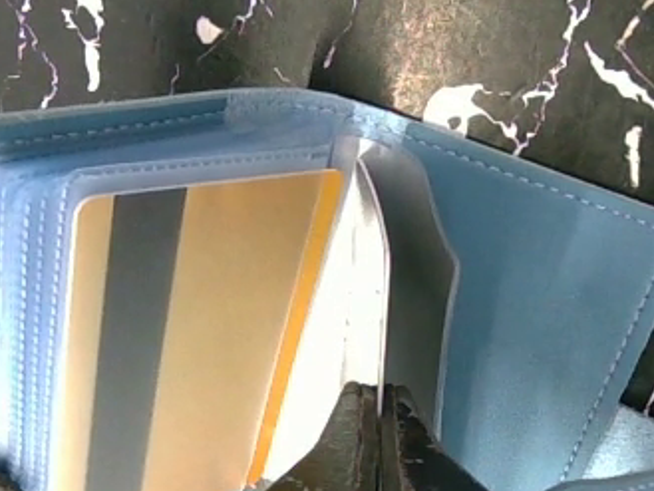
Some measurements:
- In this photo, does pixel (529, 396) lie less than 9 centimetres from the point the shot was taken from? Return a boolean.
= false
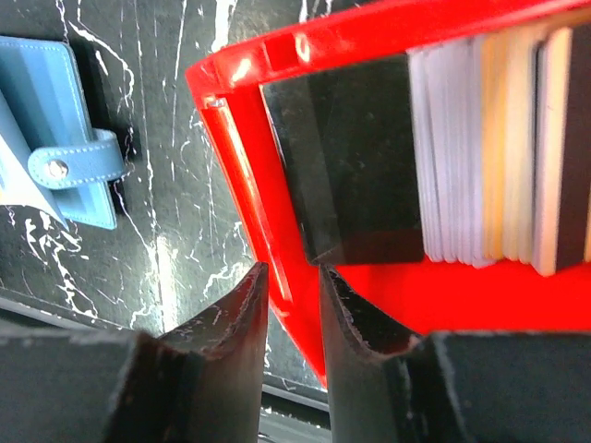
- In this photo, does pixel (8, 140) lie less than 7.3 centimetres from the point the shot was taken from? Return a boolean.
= false
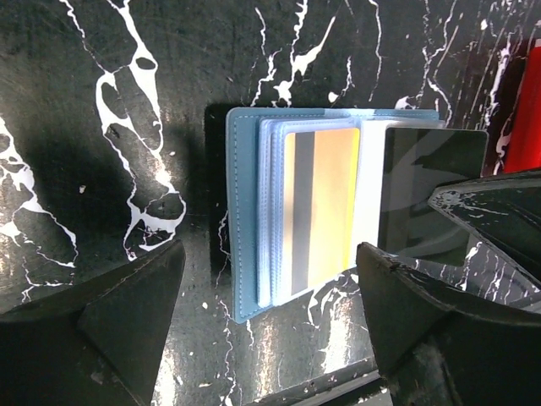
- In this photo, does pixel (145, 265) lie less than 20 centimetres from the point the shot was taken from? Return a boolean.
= true
